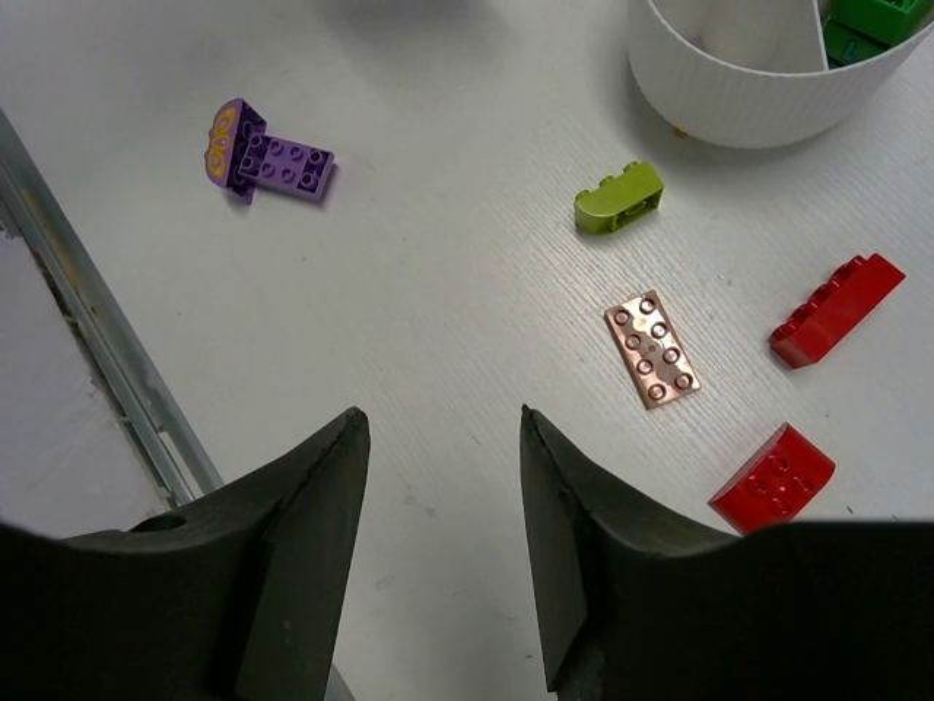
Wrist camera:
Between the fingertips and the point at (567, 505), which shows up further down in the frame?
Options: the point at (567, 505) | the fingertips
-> the point at (567, 505)
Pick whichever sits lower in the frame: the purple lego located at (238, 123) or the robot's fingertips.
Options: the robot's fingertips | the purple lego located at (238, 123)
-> the robot's fingertips
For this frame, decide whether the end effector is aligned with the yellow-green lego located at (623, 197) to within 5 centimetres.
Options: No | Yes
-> No
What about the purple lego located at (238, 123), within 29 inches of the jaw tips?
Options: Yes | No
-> Yes
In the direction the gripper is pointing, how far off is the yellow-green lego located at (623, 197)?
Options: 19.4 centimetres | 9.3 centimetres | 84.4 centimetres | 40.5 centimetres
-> 19.4 centimetres
